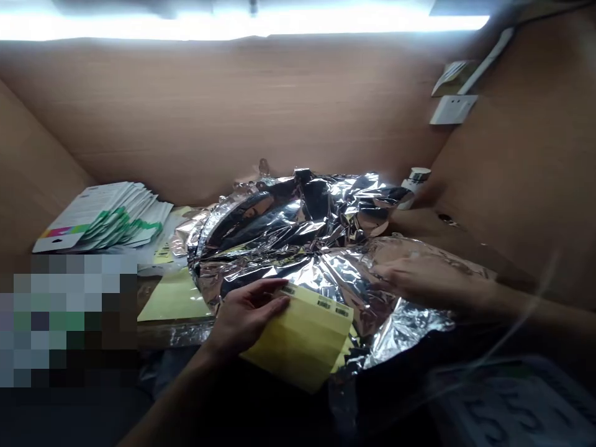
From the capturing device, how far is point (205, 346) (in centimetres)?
24.0

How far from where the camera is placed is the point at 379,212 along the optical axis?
0.55 m

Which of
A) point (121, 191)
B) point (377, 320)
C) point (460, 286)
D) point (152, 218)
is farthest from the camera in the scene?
point (152, 218)

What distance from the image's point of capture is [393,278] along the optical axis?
0.30 metres

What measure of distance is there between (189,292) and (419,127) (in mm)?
857

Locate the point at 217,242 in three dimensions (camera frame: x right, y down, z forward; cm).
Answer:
(-16.9, 5.2, 40.4)

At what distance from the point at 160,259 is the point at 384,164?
0.79 m

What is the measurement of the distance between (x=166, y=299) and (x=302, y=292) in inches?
12.22

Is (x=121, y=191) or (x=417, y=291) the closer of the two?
(x=417, y=291)

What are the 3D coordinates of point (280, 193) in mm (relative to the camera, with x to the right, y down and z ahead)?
(-45, -106, 509)

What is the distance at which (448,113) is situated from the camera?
0.55 m

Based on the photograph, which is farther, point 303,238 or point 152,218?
point 152,218

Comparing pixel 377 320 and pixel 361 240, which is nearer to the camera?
pixel 377 320

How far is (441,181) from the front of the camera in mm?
677

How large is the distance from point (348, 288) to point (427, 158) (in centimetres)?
63.1

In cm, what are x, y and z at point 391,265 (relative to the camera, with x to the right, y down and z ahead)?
(14.8, 8.8, 31.3)

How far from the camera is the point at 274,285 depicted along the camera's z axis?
1.018 feet

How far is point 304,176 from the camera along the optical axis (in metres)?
0.52

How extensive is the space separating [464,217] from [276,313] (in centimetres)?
65.1

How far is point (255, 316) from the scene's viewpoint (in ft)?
0.86

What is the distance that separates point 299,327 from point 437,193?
2.378ft

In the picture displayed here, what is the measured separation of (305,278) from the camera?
0.46 m

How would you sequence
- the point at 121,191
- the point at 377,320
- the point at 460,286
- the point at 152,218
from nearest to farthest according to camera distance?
the point at 460,286
the point at 377,320
the point at 121,191
the point at 152,218
